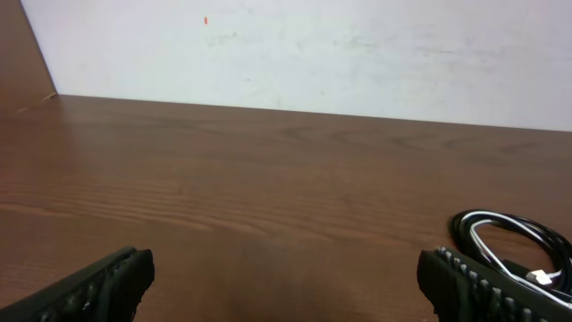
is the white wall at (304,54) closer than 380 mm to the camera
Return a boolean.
False
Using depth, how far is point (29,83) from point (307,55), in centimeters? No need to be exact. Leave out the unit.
55
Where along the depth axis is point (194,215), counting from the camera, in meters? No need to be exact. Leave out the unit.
0.34
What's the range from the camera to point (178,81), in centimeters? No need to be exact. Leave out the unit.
60
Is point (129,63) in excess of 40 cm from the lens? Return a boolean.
True
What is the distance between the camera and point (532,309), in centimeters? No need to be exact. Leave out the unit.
6
